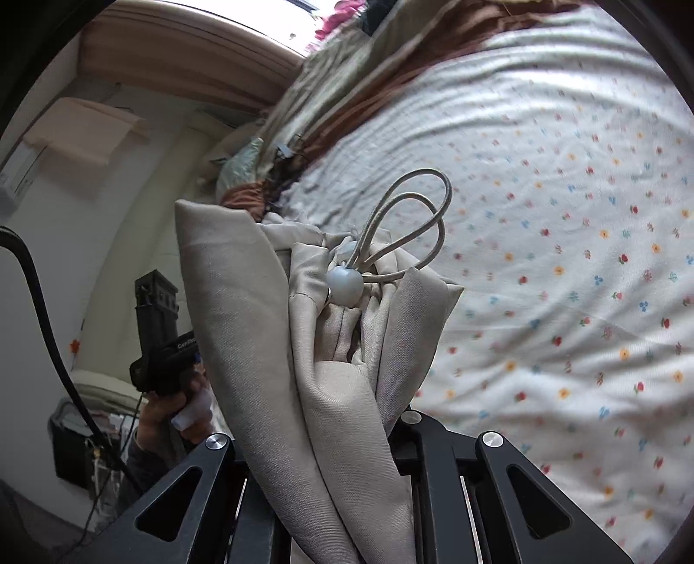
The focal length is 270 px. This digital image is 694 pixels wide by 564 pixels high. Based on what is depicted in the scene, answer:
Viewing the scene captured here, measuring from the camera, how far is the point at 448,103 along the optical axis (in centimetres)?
31.2

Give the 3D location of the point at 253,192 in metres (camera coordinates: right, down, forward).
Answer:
(-0.402, -0.451, 1.017)

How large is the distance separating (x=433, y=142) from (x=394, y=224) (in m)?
0.14

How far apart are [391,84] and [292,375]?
652 millimetres

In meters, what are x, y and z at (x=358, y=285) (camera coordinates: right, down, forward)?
(0.003, -0.005, 0.093)

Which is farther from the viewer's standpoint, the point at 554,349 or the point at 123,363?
the point at 123,363

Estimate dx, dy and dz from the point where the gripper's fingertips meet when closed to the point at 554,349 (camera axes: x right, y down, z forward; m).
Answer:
(0.130, -0.005, 0.003)

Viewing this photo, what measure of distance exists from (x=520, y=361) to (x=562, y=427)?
5.5 centimetres

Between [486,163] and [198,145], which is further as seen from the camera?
[198,145]

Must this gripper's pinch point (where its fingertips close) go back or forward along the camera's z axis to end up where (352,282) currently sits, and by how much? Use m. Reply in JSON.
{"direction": "back", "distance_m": 0.037}

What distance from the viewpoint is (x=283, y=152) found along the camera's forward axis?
2.805 ft

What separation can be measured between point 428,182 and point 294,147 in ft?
2.35

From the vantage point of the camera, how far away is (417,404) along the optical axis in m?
0.18

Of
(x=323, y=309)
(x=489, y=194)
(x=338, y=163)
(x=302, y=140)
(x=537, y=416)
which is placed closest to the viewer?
(x=323, y=309)

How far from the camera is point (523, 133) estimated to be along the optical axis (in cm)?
19.6

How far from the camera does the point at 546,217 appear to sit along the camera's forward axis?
0.541 feet

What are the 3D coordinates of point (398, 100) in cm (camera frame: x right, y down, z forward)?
(10.0, -40.6, 43.1)

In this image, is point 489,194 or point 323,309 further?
point 489,194

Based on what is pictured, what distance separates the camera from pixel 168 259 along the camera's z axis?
1.16 meters

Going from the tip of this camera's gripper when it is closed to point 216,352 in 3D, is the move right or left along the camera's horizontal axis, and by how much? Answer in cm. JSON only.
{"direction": "left", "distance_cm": 3.1}

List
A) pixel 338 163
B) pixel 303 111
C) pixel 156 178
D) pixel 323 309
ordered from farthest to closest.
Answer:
pixel 156 178
pixel 303 111
pixel 338 163
pixel 323 309

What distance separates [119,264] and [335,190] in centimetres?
127.6

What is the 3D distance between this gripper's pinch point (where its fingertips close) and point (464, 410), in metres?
0.09

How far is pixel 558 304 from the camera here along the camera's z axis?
14.1 centimetres

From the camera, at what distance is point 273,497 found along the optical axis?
50 mm

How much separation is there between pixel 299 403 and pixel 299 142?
0.93 meters

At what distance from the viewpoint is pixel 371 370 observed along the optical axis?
81mm
